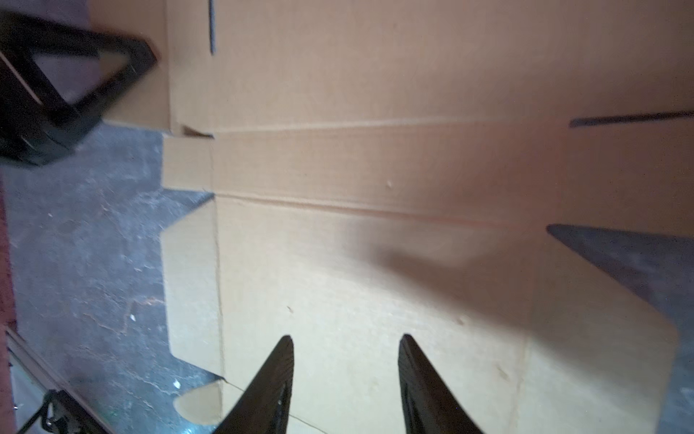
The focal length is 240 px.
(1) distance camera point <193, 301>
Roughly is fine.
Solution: Around 20 cm
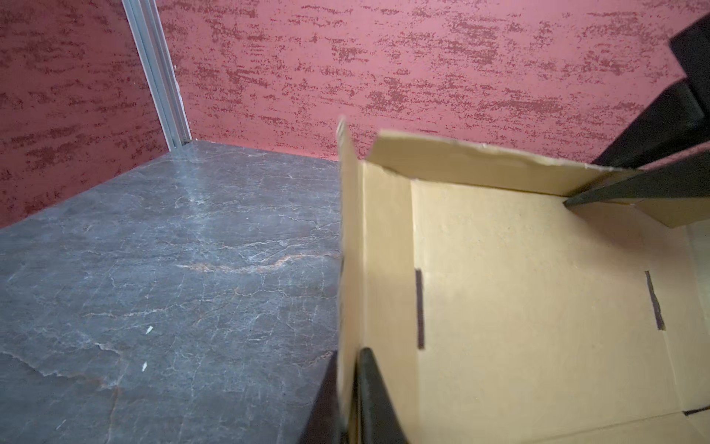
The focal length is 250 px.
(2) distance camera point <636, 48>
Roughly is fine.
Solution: Around 35 cm
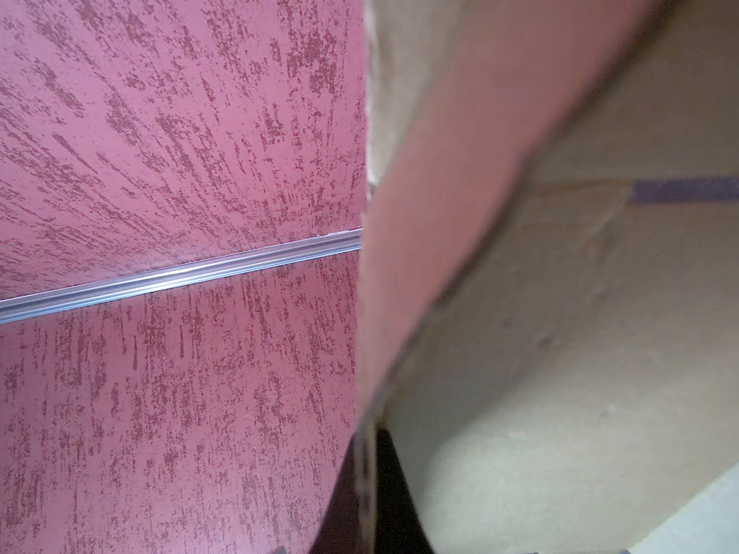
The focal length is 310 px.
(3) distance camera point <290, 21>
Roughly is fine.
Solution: Around 27 cm
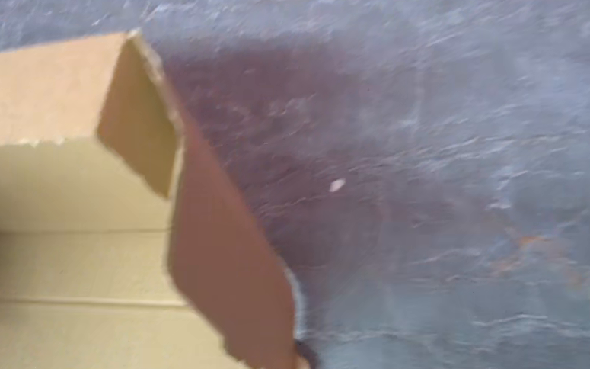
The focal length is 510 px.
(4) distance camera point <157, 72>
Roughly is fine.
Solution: Around 16 cm
